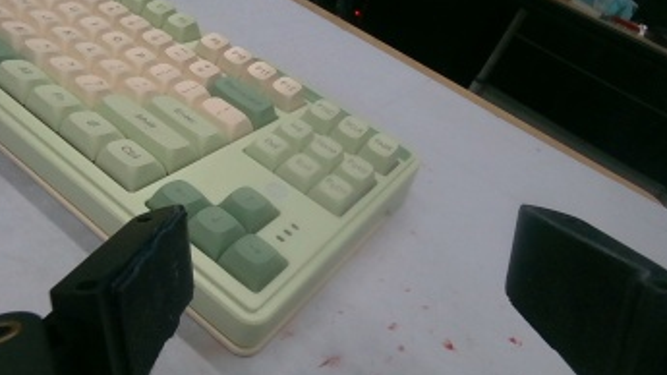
<question>So how far is the Ctrl key @ (124,161) from the keyboard @ (149,118)?</question>
<answer>33 mm.</answer>
<question>Give me the width of the Ctrl key @ (124,161), please.</question>
<answer>23 mm.</answer>
<question>How far from the camera would you say the keyboard @ (149,118) is?</question>
<answer>189 mm.</answer>
